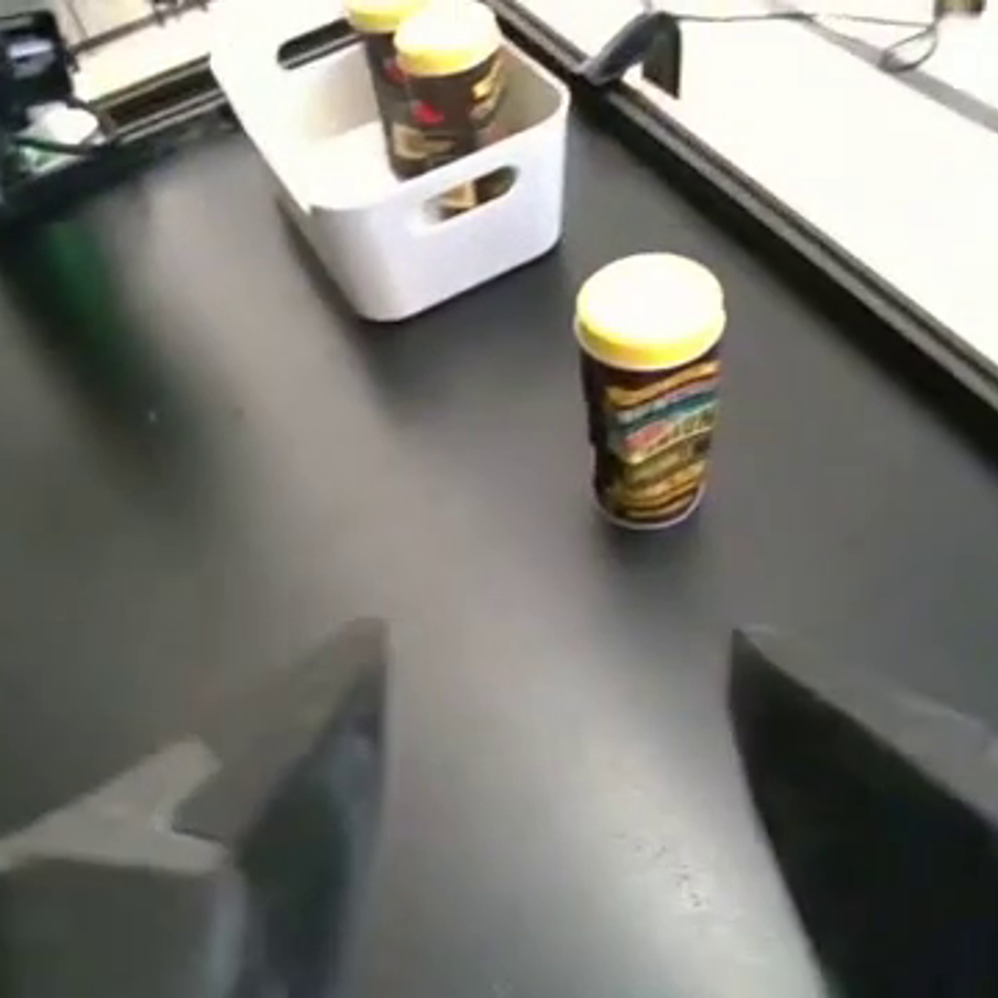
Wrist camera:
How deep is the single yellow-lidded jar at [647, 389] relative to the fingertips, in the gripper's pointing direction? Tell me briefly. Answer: About 22.5 centimeters.
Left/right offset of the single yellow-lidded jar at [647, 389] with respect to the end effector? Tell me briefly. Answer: Looks like 4.9 centimeters right.
